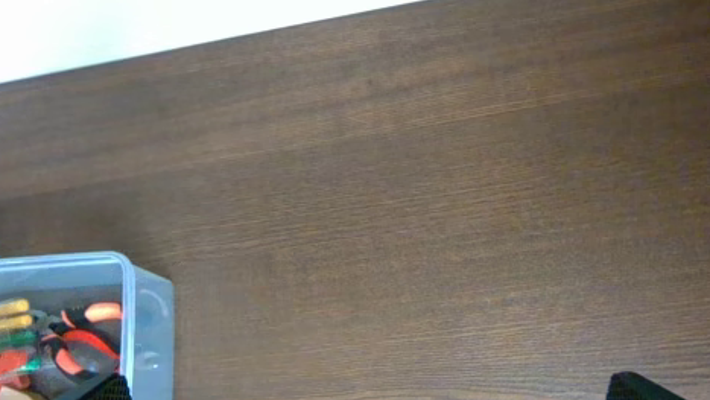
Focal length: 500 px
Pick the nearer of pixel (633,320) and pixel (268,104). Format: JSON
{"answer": "pixel (633,320)"}
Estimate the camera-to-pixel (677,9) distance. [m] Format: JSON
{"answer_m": 0.503}
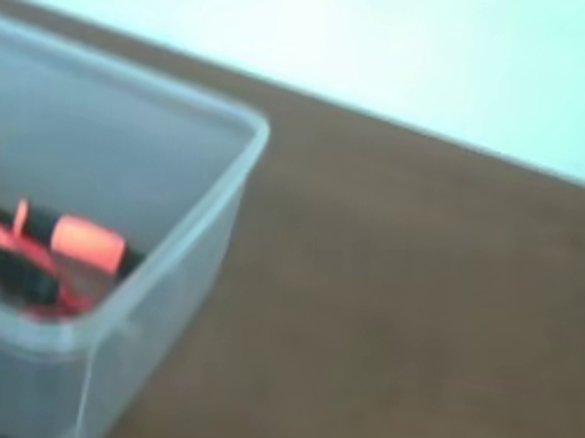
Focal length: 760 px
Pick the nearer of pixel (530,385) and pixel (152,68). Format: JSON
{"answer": "pixel (530,385)"}
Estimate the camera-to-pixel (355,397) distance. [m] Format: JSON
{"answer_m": 0.387}
